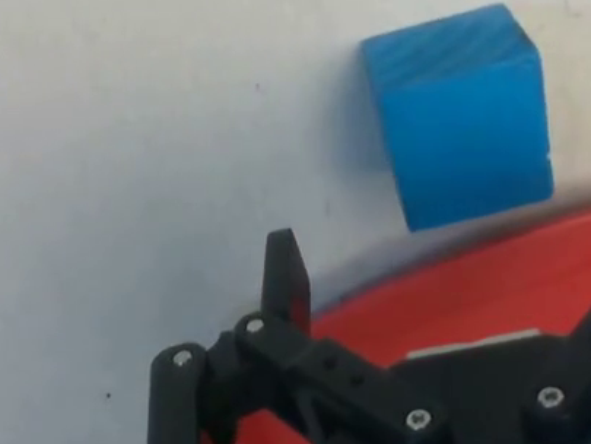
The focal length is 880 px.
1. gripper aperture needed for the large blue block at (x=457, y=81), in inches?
1.9 inches.
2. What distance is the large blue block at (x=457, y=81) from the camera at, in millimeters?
261 millimeters.
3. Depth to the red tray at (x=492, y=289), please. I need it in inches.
14.0 inches.
